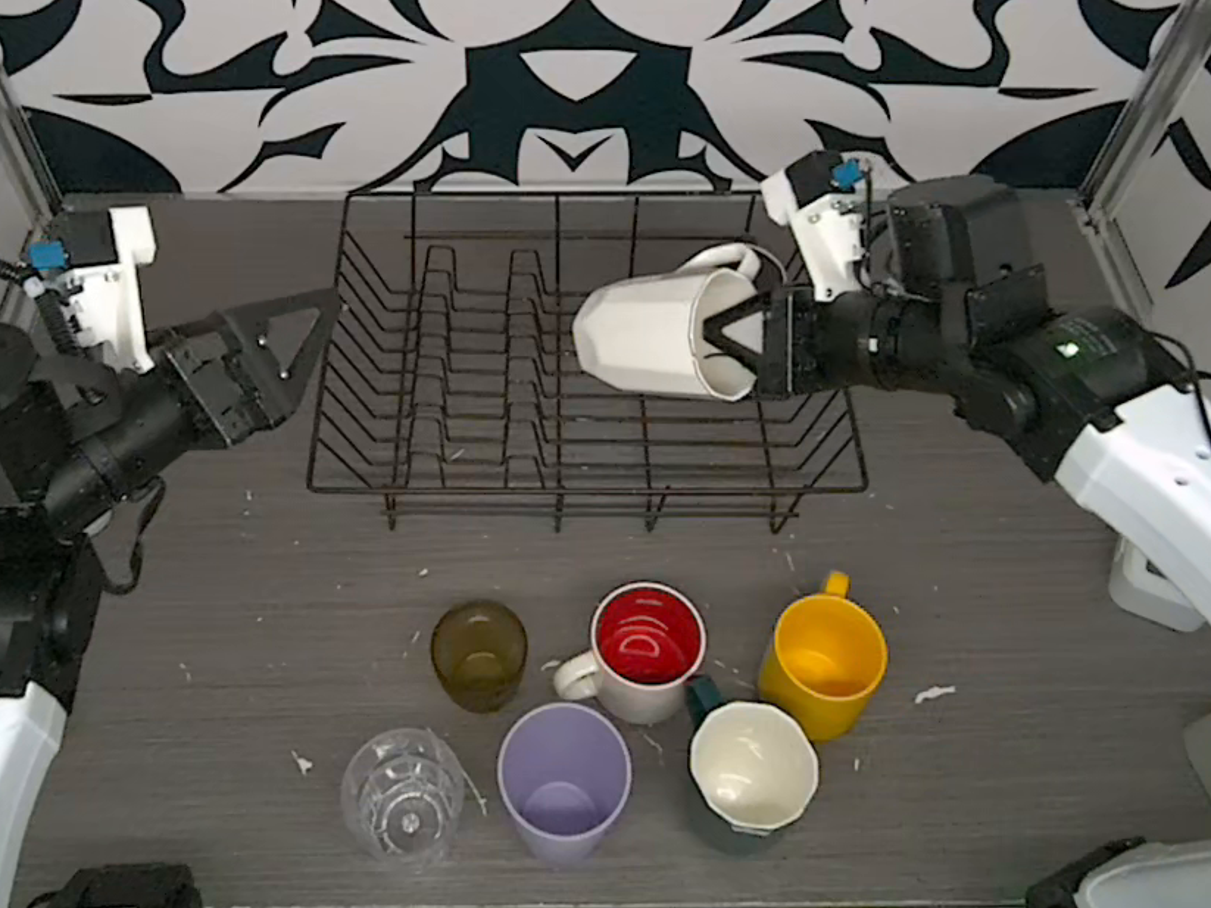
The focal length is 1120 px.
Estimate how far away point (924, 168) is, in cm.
126.0
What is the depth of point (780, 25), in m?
1.13
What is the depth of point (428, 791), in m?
0.83
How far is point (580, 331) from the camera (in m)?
0.76
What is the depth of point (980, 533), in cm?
98.0
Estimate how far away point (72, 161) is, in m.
1.24
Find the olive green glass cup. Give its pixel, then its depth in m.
(478, 652), 0.892 m
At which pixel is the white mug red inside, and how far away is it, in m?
(649, 637), 0.897 m
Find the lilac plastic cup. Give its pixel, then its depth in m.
(565, 768), 0.733 m
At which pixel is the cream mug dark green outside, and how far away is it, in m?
(754, 770), 0.842 m
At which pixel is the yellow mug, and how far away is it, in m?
(826, 652), 0.882 m
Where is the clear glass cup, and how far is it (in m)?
(402, 789), 0.836 m
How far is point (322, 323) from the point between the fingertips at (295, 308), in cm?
5.6
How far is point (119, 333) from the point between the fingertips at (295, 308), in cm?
11.1
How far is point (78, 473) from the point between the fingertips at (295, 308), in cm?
16.4
